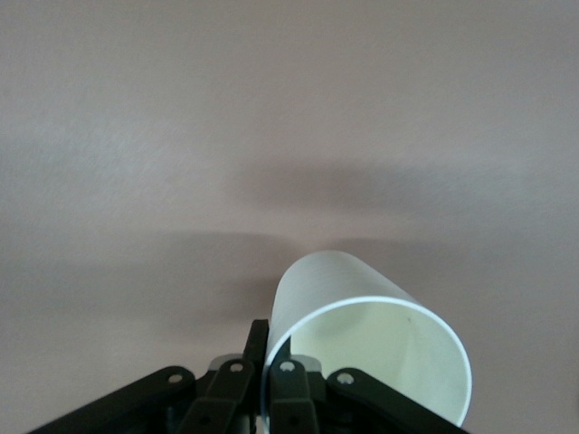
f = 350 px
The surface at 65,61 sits 0.217 metres from the camera.
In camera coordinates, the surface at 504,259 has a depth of 0.263 metres.
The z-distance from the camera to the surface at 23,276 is 0.232 metres.
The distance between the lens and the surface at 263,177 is 0.238 metres.
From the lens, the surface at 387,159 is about 0.245 metres away.
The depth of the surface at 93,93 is 0.221 metres.
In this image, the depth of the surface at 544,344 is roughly 0.276 metres.
